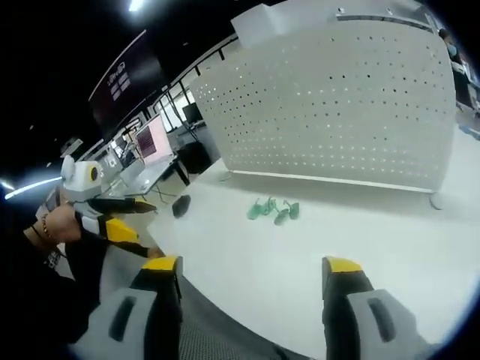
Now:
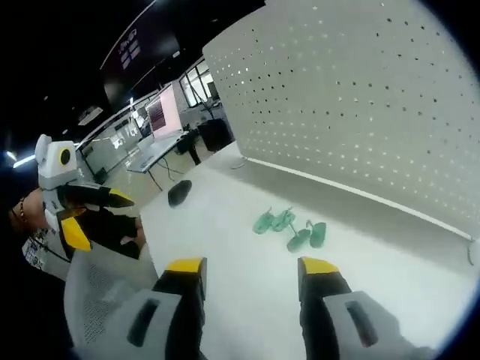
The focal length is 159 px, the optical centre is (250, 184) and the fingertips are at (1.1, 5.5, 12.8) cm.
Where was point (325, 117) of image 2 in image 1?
[299, 128]
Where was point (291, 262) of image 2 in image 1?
[279, 233]
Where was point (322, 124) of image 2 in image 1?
[298, 134]
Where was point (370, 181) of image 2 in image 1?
[341, 170]
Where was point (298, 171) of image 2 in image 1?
[277, 173]
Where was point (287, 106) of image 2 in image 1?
[266, 126]
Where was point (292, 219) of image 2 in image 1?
[275, 204]
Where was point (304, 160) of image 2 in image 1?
[283, 164]
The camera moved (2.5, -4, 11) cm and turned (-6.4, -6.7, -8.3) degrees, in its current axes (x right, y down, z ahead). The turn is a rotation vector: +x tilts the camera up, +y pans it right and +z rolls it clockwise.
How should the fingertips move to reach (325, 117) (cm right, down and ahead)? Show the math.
In image 1: (299, 128)
Lens distortion: too large to triangulate
Estimated depth ≈ 22.6 cm
Right of the camera ≈ 12.3 cm
Down from the camera ≈ -11.1 cm
Offset = (right, down, depth) − fingertips = (12.3, -11.1, 22.6) − (1.1, 5.5, 12.8) = (11.2, -16.6, 9.8) cm
Between the fingers? no
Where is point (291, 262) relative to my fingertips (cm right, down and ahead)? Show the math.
In image 1: (279, 233)
Lens distortion: too large to triangulate
Estimated depth ≈ 20.9 cm
Right of the camera ≈ 6.0 cm
Down from the camera ≈ 11.5 cm
Offset = (right, down, depth) − fingertips = (6.0, 11.5, 20.9) − (1.1, 5.5, 12.8) = (4.9, 6.0, 8.1) cm
Between the fingers? no
